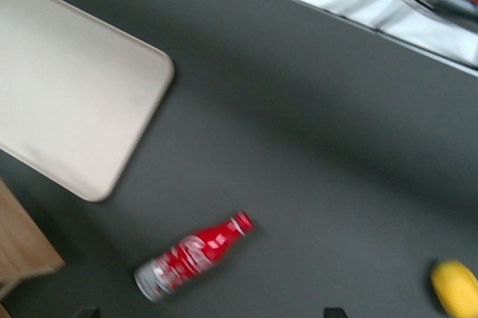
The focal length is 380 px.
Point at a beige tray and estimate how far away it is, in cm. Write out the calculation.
Location: (49, 82)
Edges: (11, 154), (85, 14)
Apparent span = sqrt((85 - 11)^2 + (154 - 14)^2) = 158 px
True span ≈ 26.9 cm
Depth = focal length * true span / apparent span = 380 * 26.9 / 158 = 64.7 cm
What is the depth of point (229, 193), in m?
0.586
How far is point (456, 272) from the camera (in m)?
0.505
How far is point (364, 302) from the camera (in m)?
0.553
